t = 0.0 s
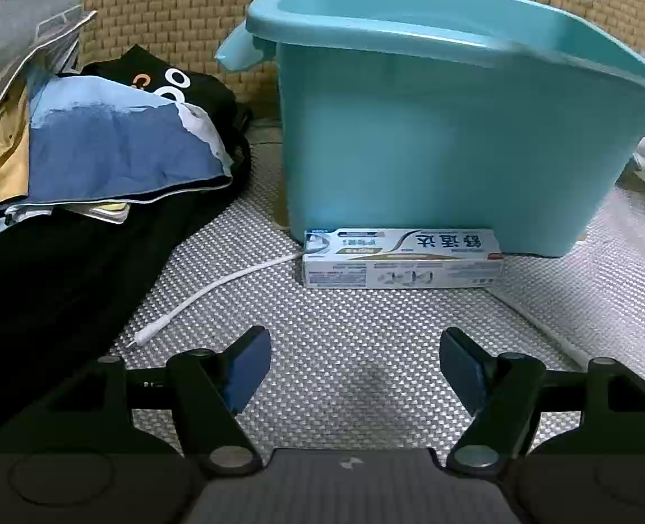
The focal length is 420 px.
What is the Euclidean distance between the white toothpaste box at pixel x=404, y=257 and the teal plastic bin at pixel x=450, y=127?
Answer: roughly 8.0 cm
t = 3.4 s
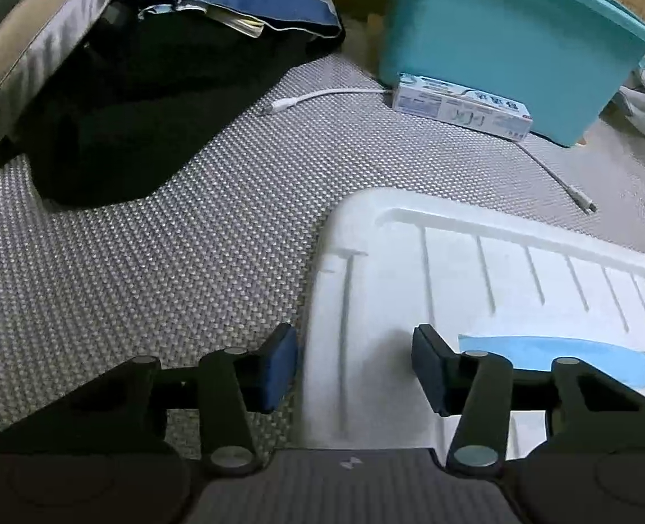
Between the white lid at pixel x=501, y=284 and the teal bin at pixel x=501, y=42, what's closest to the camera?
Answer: It looks like the white lid is nearer.
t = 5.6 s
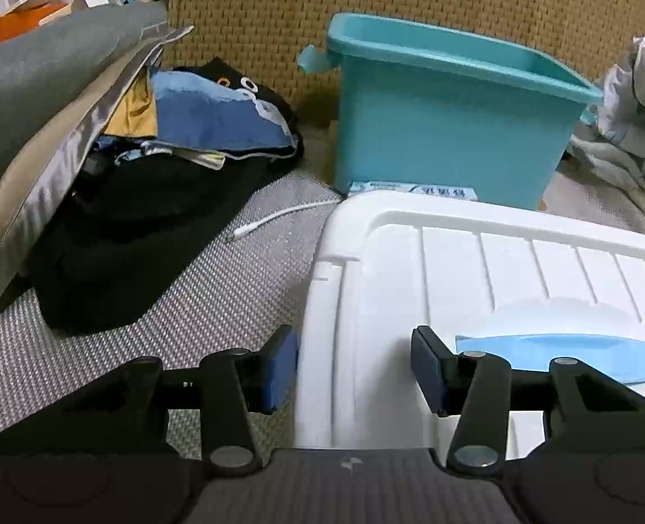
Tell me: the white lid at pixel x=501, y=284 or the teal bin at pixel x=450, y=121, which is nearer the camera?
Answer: The white lid is closer to the camera.
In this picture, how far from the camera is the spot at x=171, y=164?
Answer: Close to 34.2 cm.
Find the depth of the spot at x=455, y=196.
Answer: About 36.8 cm.
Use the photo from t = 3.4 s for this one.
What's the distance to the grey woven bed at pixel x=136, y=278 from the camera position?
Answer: Estimated at 17.6 cm.
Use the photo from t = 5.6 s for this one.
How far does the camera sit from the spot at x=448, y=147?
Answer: 35.6 cm or so.
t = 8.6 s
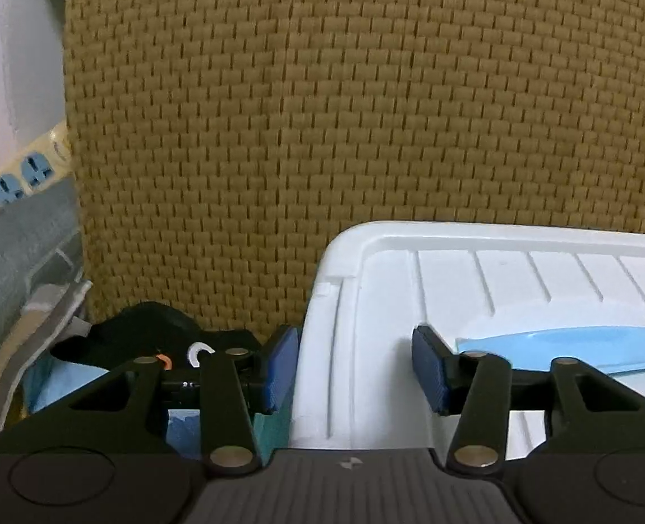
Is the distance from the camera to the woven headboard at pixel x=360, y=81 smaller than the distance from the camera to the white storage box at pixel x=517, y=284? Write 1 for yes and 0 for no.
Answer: 0
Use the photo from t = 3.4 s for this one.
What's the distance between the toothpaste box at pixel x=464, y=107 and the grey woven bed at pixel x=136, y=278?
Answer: Just about 27.4 cm.
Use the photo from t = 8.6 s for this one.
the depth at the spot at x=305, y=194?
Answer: 33.2 cm, roughly.
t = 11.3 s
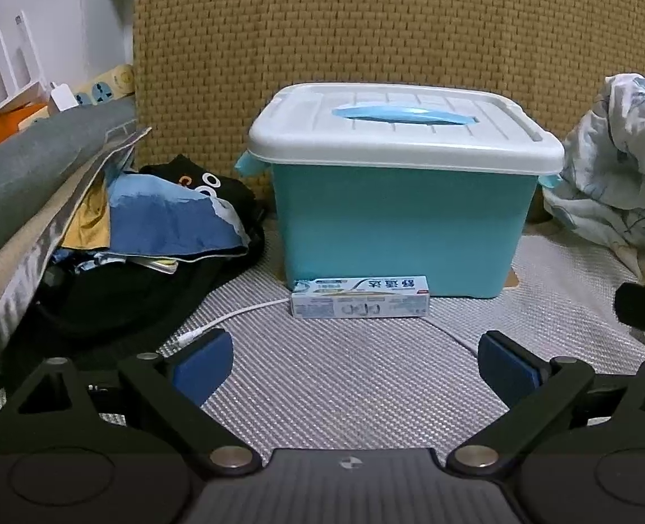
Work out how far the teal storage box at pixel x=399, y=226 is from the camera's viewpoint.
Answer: 35.2 cm or so.
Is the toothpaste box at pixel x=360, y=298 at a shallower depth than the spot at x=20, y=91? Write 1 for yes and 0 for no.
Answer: 1
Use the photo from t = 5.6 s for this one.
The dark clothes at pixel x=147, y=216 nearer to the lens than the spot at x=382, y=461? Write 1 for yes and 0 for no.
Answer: 0
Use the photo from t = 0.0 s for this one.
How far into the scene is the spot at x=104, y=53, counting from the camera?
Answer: It's roughly 38.6 cm from the lens.
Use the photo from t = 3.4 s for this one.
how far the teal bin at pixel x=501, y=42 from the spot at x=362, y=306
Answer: Best guess: 25.8 cm.
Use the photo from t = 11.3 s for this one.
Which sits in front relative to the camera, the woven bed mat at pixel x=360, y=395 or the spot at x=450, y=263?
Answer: Going with the woven bed mat at pixel x=360, y=395.
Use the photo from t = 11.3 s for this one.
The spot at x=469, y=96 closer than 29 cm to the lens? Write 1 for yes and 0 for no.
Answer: 0
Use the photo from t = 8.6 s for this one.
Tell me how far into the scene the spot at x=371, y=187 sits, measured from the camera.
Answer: Roughly 32.6 cm.
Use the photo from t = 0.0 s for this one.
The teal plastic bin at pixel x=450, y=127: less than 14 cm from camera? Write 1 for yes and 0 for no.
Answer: 0
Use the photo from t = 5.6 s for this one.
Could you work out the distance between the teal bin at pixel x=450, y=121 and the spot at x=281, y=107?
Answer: Straight line: 23.8 cm.
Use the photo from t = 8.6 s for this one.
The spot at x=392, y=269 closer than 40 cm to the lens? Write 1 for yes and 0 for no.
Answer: 1
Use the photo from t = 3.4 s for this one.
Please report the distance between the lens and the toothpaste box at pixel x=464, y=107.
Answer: 31.0 cm.
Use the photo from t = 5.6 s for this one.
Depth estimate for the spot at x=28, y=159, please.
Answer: The depth is 25.4 cm.
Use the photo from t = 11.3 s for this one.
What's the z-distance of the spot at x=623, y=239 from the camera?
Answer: The spot at x=623, y=239 sits about 39.7 cm away.
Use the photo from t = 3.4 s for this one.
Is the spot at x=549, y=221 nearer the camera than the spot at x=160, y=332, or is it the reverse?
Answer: The nearer one is the spot at x=160, y=332.
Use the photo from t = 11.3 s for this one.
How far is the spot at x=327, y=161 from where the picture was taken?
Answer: Depth: 30.1 cm.
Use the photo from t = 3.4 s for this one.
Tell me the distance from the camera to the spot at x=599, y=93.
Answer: The camera is 30.2 cm from the spot at x=599, y=93.
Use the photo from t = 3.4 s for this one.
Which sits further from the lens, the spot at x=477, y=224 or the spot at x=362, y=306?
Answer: The spot at x=477, y=224 lies farther out.
